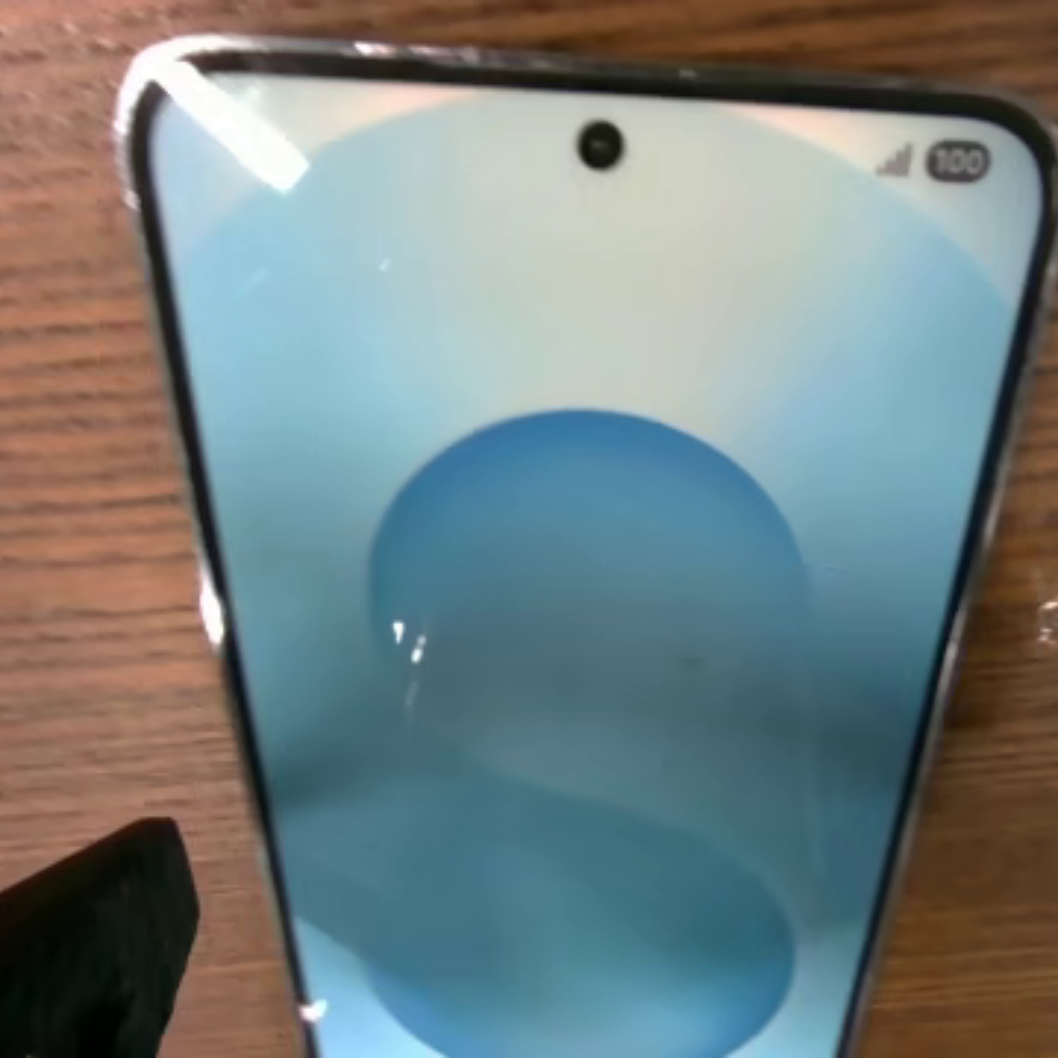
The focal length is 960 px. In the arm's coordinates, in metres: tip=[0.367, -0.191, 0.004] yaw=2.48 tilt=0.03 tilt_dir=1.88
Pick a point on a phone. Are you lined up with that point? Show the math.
Phone: at (598, 312)
Going straight down, the gripper lands at: (653, 778)
Offset right in the picture ~ -0.005 m
Offset up in the picture ~ 0.053 m
Picture right, in the arm's axes = (cos(yaw), sin(yaw)) = (cos(2.48), sin(2.48)) = (-0.789, 0.614)
Picture up, in the arm's axes = (-sin(yaw), cos(yaw)) = (-0.614, -0.789)
Move = offset right * picture right + offset up * picture up = -0.005 * (-0.789, 0.614) + 0.053 * (-0.614, -0.789) = (-0.029, -0.045) m
New position = tip + move = (0.367, -0.191) + (-0.029, -0.045) = (0.338, -0.236) m
Distance to move = sqrt((-0.029)**2 + (-0.045)**2) = 0.054 m
Lined up (within 0.02 m)? 0.054 >= 0.02, so no
